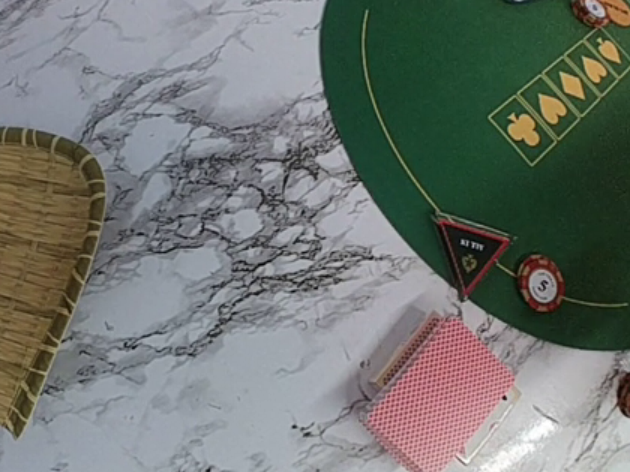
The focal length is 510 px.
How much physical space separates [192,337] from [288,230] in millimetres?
102

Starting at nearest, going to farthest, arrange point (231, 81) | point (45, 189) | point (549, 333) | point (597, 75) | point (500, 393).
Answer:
point (500, 393) → point (45, 189) → point (549, 333) → point (231, 81) → point (597, 75)

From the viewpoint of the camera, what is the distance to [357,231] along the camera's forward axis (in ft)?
1.210

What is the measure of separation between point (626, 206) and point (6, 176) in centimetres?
52.4

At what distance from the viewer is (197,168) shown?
1.207 feet

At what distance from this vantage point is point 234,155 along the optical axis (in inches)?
14.74

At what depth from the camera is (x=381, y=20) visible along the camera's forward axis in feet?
1.406

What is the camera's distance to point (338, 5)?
0.429m

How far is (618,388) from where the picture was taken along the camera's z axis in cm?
35.9

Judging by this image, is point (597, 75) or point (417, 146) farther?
point (597, 75)

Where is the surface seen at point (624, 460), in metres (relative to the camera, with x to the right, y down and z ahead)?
(0.266, 0.179, 0.343)

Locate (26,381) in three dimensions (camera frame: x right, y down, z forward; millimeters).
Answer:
(-187, 92, 281)

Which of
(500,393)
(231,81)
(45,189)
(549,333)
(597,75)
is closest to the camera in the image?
(500,393)

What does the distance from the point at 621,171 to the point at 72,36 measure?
1.683ft

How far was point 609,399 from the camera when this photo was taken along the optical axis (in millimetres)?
357

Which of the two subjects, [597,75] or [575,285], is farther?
[597,75]

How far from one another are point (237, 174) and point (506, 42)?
0.288 meters

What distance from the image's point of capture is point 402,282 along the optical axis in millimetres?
362

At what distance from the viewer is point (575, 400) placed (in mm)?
353

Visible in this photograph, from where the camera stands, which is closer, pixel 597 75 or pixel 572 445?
pixel 572 445

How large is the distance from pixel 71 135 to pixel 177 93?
92 millimetres

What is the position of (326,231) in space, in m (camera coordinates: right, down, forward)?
(0.008, -0.003, 0.366)

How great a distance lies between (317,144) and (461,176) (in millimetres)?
116
